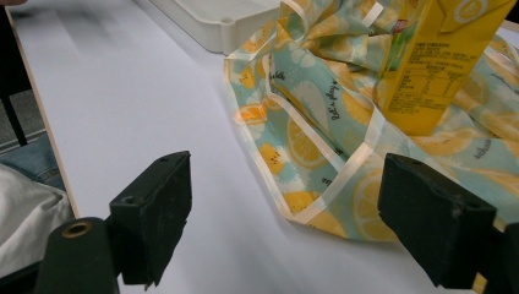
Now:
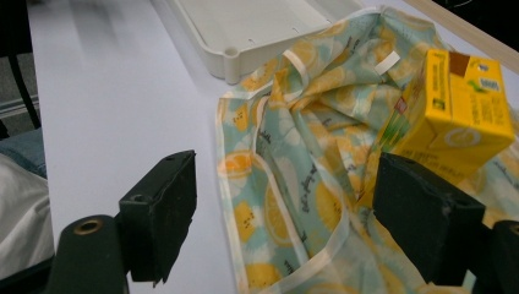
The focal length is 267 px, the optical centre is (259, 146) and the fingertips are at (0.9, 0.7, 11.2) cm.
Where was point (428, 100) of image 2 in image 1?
out of view
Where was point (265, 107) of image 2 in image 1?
[270, 56]
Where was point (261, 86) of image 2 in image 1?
[261, 45]
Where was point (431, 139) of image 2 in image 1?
[441, 20]
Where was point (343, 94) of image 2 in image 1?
[339, 45]
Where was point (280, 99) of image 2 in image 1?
[288, 37]
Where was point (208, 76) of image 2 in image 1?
[206, 53]
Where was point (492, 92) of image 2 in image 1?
out of view
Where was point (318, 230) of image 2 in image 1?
[353, 130]
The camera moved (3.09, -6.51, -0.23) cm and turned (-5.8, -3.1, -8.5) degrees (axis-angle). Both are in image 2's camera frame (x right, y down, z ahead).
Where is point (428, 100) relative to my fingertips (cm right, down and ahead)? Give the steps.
Match in image 1: out of view, so can't triangulate
Depth ~ 13.5 cm
Right of the camera = (x - centre x) * depth / focal length = (428 - 259) * 13.5 / 267 = 8.5 cm
Down from the camera = (y - centre y) * depth / focal length = (100 - 146) * 13.5 / 267 = -2.3 cm
Offset = (right, down, depth) - fingertips = (8.5, -2.3, 13.5) - (0.9, 0.7, 11.2) = (7.6, -3.0, 2.3) cm
Would closing now pinch that exact spot? no
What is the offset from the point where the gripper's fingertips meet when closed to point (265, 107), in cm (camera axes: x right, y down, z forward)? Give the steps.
Match in image 1: (270, 56)
Lens distortion: small
Corrected for the turn = (270, 56) rotated by (5.8, 3.1, 8.5) degrees = (301, 28)
Shift in y = 28 - 107 = -79 px
Pixels from centre = 28 - 146 = -118 px
Depth = (focal length * move down - pixels from centre * move ahead) / shift = (267 * (-6.51) - (-118) * (-0.23)) / (-79) = (-1738.17 - 27.14) / (-79) = -1765.31 / (-79) = 22.3 cm
Right of the camera = (x - centre x) * depth / focal length = (265 - 259) * 22.3 / 267 = 0.5 cm
Down from the camera = (y - centre y) * depth / focal length = (107 - 146) * 22.3 / 267 = -3.3 cm
Offset = (right, down, depth) - fingertips = (0.5, -3.3, 22.3) - (0.9, 0.7, 11.2) = (-0.4, -4.0, 11.1) cm
Would closing now pinch that exact spot? no
